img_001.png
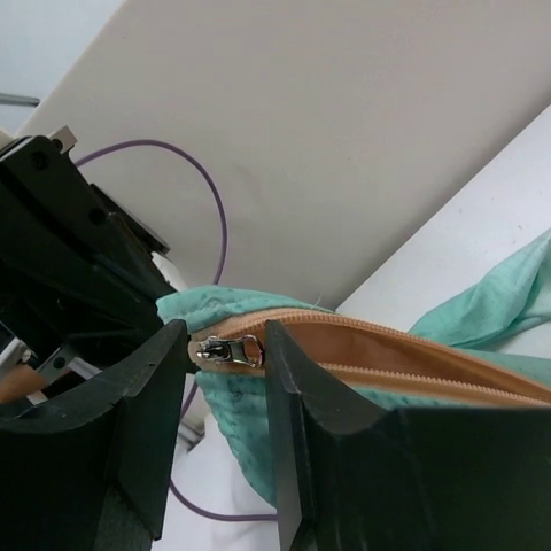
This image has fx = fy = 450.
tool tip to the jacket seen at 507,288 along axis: 197 millimetres.
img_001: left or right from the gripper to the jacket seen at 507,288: Right.
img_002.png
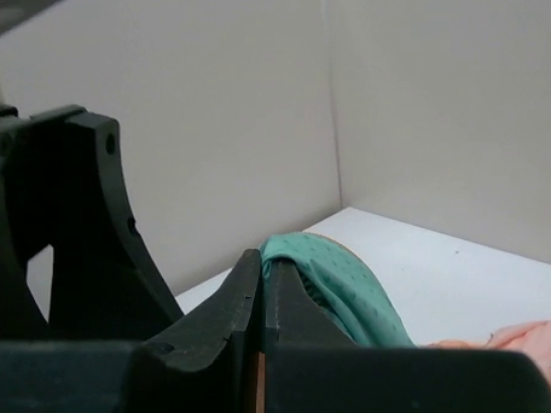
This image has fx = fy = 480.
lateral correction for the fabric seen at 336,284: Right by 21 millimetres.
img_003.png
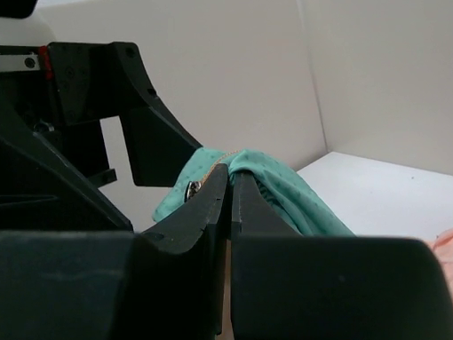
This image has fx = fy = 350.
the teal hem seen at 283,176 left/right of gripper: Right.
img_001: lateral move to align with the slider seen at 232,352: Right by 3 millimetres.
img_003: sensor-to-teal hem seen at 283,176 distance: 148 millimetres.
